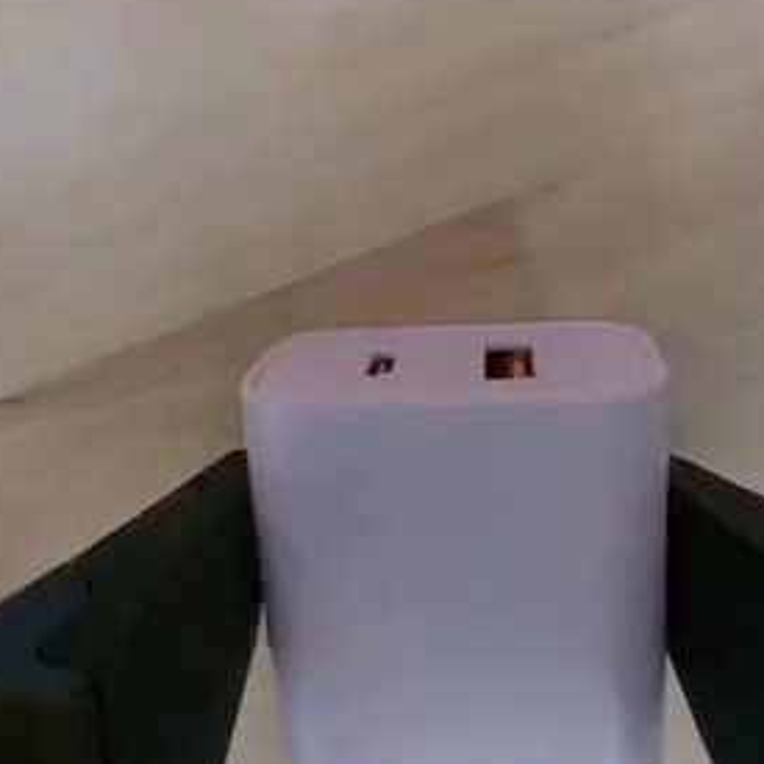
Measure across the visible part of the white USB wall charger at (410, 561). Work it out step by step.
Physical size: about 4.0 cm
Edge pixels: (262, 561), (665, 561)
Size in the image = 665 - 262 = 403 px
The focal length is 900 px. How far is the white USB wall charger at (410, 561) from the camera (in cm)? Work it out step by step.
Depth = focal length * physical size / size in the image = 900 * 4.0 / 403 = 8.9 cm
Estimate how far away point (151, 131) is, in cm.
10.5
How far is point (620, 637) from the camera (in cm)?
8.7
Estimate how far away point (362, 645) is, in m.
0.091
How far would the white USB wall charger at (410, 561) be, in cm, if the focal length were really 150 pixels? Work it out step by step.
Depth = focal length * physical size / size in the image = 150 * 4.0 / 403 = 1.5 cm
